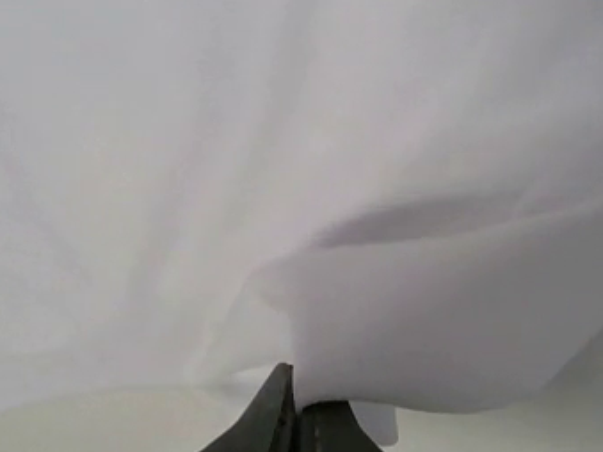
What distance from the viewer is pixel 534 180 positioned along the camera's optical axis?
0.179m

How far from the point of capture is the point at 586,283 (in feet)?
0.618

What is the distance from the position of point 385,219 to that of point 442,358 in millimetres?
47

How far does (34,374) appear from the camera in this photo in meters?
0.289

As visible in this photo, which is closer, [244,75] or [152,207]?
[244,75]

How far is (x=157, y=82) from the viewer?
207mm

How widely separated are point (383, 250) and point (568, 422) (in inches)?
3.28

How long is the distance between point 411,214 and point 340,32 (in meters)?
0.052

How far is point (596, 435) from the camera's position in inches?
8.34

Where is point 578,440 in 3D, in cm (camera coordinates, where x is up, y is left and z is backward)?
(-6.9, -9.0, -21.5)

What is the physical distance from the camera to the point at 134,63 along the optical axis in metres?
0.207

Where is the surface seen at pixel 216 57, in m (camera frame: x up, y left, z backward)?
(0.045, 0.023, -0.197)

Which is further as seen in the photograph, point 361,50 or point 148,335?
point 148,335

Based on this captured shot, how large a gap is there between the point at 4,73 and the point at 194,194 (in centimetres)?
6.9

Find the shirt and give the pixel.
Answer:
(354, 385)

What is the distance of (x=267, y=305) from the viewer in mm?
225

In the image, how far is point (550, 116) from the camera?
172 millimetres

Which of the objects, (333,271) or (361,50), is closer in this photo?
(361,50)
